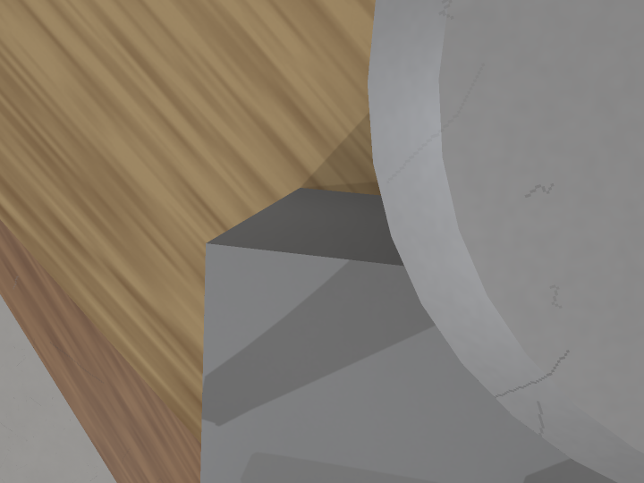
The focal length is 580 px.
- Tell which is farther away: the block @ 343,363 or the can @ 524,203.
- I think the block.
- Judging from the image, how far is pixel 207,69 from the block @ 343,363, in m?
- Approximately 0.104 m.
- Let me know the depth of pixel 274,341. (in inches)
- The camera is 4.0 in from pixel 274,341.
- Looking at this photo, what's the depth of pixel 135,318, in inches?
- Pixel 135,318 sits about 7.4 in away.
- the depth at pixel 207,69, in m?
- 0.167 m.
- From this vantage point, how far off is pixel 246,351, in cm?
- I'd say 10.2 cm.
